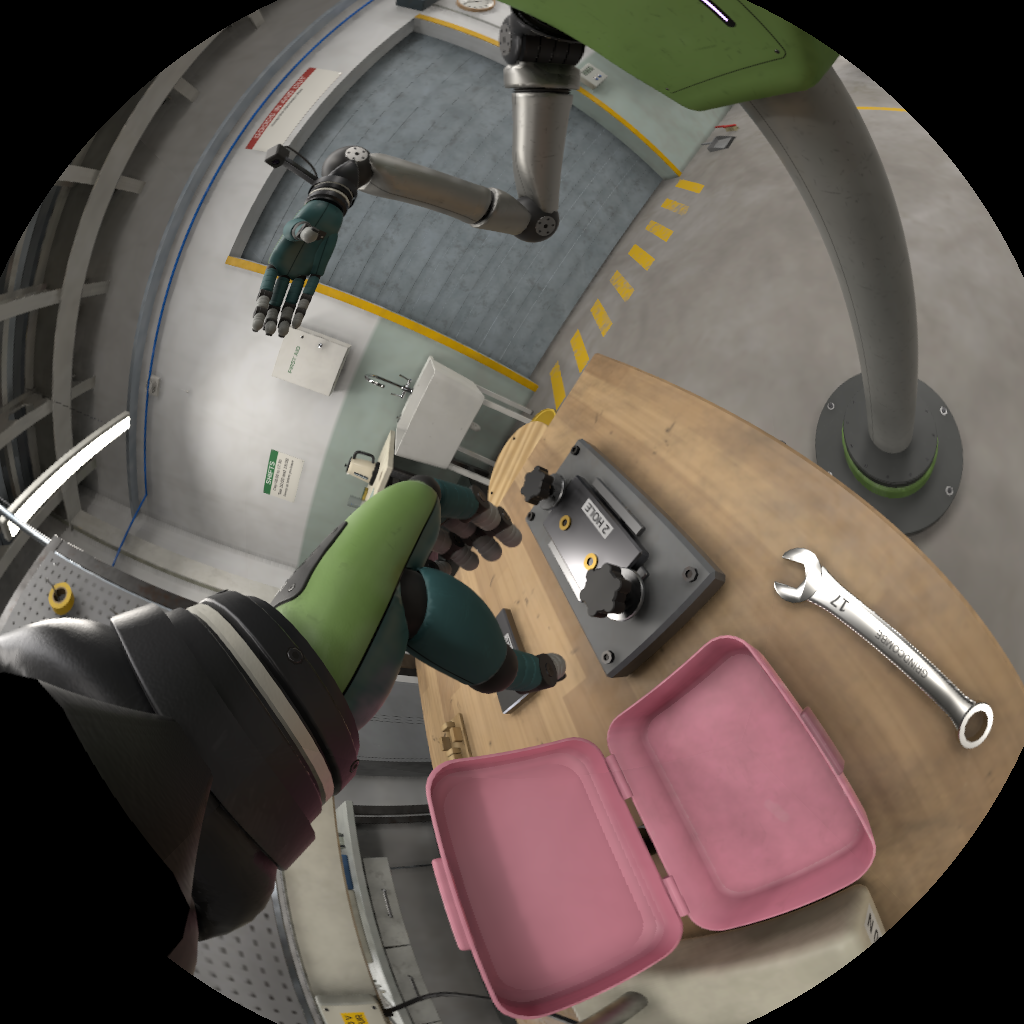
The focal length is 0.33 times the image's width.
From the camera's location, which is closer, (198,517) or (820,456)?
(820,456)

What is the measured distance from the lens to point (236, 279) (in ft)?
4.479

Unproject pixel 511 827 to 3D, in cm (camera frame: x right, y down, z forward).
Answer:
(0.0, 22.6, 16.9)

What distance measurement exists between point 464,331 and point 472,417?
0.914 meters

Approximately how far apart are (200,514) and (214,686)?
138.71 inches

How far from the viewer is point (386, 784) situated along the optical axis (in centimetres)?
171.4

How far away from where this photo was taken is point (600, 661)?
271mm

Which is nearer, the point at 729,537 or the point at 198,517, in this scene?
the point at 729,537

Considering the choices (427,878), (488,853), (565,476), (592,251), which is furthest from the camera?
(592,251)

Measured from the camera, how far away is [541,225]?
1.400 ft

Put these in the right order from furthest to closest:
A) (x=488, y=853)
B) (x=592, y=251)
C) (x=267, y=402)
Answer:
1. (x=592, y=251)
2. (x=267, y=402)
3. (x=488, y=853)

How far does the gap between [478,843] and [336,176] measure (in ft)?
2.156

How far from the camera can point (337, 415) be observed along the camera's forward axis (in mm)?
2202

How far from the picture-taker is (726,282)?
1192 millimetres

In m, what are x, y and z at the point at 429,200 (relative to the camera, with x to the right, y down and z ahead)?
(-0.118, -0.445, 0.329)

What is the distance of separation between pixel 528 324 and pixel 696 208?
1.629m

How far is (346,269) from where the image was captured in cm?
177.5

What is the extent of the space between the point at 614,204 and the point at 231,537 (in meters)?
4.478

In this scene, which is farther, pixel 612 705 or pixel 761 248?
pixel 761 248

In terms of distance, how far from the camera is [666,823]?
0.159 meters

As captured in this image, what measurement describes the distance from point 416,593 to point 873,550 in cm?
26.7

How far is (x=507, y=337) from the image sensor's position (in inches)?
95.93

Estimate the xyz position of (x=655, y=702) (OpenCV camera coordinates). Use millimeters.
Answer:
(112, 149, 220)
